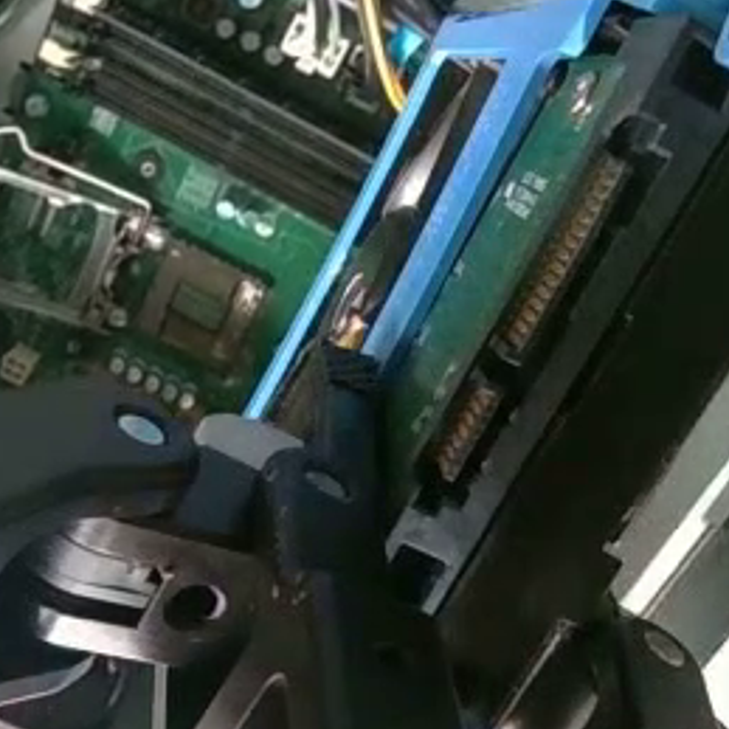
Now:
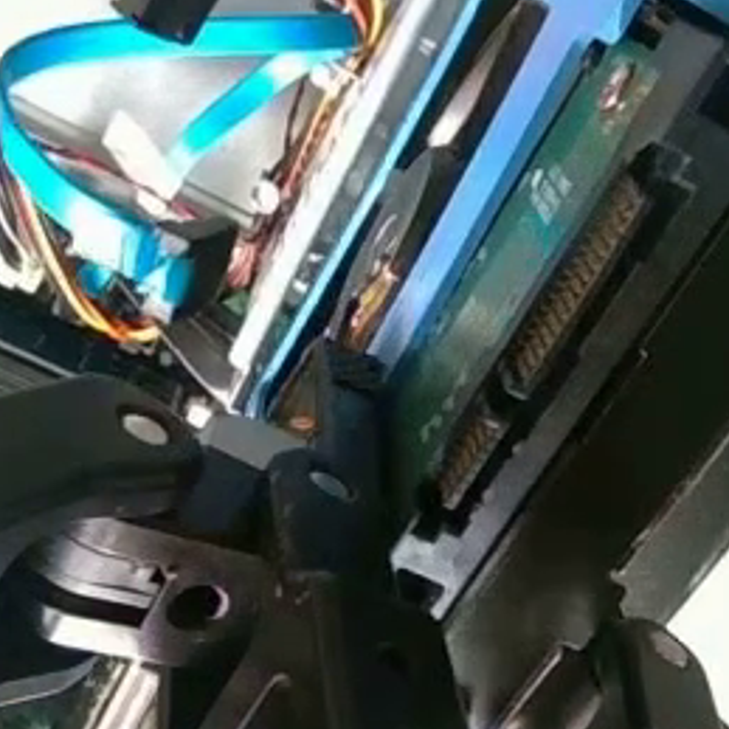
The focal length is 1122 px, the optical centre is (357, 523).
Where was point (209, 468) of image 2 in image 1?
on the gripper
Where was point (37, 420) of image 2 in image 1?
on the gripper
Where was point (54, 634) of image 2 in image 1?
on the gripper
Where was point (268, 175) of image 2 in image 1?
out of view
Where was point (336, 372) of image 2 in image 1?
on the gripper
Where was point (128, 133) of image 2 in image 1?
out of view
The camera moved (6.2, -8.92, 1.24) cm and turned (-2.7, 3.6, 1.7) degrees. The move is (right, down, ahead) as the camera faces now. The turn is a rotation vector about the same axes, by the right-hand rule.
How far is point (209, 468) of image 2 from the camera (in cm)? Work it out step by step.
Match in image 1: it moves with the camera, so can't triangulate
Depth by eye ≈ 11.4 cm
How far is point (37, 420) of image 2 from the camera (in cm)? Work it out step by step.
Match in image 1: it moves with the camera, so can't triangulate
Depth by eye ≈ 10.2 cm
